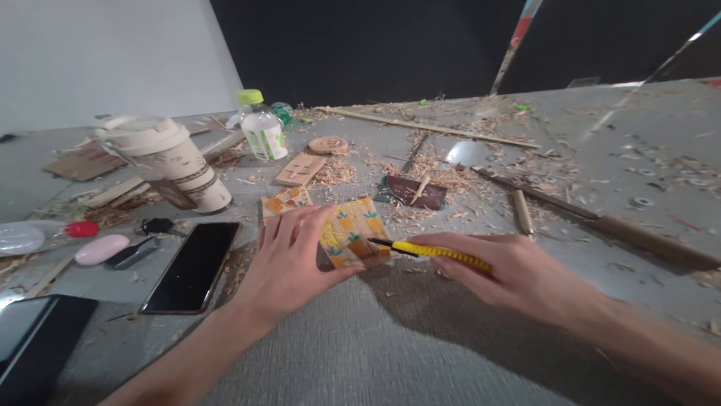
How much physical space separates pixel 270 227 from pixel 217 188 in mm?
179

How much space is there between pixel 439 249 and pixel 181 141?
343mm

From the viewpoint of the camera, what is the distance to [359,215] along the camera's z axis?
0.285 m

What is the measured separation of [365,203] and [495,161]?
336 millimetres

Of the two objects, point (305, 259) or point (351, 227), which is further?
point (351, 227)

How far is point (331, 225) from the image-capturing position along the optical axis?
0.901 feet

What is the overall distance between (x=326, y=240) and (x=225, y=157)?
40.6cm

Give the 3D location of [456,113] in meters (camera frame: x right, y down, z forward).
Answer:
(0.259, -0.321, 0.654)

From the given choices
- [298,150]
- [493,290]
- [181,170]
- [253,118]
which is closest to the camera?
[493,290]

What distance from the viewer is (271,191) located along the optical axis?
1.319 ft

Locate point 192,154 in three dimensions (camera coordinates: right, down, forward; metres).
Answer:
(-0.223, -0.085, 0.281)

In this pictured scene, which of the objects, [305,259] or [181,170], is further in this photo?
[181,170]

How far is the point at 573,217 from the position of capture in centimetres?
35.8

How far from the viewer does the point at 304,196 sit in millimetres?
372

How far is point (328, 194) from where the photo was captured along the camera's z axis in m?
0.397

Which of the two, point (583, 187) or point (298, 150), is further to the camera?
point (298, 150)

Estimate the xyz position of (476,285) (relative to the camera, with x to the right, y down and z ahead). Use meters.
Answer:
(0.098, 0.094, 0.192)

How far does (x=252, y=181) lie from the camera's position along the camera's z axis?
1.395 feet

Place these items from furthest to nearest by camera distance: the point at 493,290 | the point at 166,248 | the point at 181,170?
the point at 166,248 > the point at 181,170 > the point at 493,290

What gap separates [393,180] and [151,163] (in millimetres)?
346

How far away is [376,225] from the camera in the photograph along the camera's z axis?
286mm

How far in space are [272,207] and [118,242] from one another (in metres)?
0.235

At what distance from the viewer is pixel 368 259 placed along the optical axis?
0.275m
